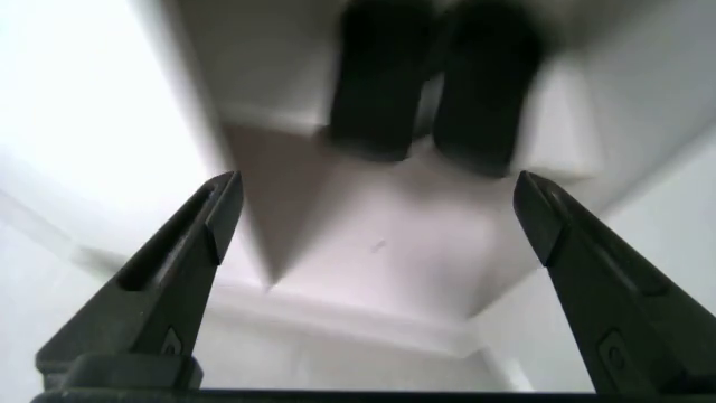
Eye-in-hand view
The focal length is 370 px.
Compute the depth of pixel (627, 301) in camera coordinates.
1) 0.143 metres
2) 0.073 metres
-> 2
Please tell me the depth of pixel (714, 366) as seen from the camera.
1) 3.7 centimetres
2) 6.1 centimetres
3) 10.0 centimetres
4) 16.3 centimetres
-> 2
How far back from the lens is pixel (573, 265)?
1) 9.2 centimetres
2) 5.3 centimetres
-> 1
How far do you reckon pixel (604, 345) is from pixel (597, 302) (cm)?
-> 0.9 centimetres
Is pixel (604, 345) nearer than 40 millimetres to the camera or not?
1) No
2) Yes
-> 1
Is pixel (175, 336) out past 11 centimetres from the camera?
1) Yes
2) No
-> 2
